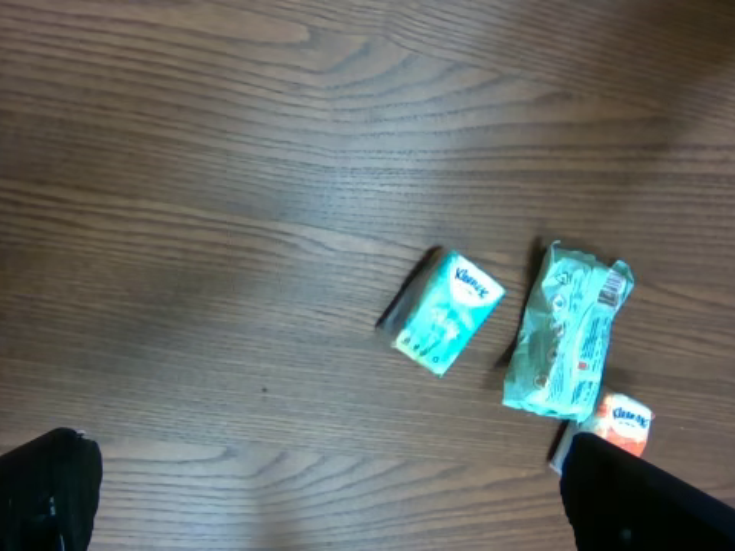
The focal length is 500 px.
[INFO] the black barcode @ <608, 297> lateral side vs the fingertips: right
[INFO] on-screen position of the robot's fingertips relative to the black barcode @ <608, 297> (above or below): below
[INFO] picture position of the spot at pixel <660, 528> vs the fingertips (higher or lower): lower
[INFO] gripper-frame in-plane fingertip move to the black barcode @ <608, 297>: 200 mm right, 95 mm down
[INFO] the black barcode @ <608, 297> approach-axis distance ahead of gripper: 237 mm
